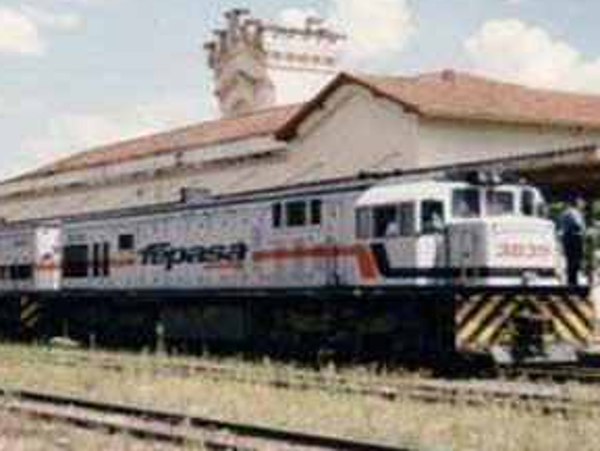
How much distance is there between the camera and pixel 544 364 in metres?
19.2

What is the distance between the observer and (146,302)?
888 inches

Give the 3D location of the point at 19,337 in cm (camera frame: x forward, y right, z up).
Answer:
(2672, -678, -271)

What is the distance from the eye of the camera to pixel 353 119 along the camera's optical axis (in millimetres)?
29013

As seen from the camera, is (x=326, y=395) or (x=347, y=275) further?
(x=347, y=275)

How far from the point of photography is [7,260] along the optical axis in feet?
88.6

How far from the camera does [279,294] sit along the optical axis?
1895 centimetres

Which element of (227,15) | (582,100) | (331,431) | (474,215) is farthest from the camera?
(227,15)

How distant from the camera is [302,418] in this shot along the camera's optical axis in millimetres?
12222

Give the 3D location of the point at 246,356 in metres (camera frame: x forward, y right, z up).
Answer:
(20.92, -1.00, -2.43)

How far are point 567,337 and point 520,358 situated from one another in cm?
93

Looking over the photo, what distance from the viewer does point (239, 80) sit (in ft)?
154

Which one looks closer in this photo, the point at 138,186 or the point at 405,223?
the point at 405,223

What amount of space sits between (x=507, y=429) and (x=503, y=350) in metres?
5.03

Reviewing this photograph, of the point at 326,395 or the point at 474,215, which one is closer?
the point at 326,395

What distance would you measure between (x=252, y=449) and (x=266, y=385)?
209 inches

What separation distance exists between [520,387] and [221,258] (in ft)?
23.6

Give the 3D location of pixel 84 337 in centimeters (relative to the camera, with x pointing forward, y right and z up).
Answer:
(2586, -502, -261)

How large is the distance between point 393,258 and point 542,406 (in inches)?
182

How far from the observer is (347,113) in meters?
29.2

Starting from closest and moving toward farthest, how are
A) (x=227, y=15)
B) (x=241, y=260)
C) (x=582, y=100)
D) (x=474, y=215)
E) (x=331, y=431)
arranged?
(x=331, y=431) < (x=474, y=215) < (x=241, y=260) < (x=582, y=100) < (x=227, y=15)

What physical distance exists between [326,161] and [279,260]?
420 inches

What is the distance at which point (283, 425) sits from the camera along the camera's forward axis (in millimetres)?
11745
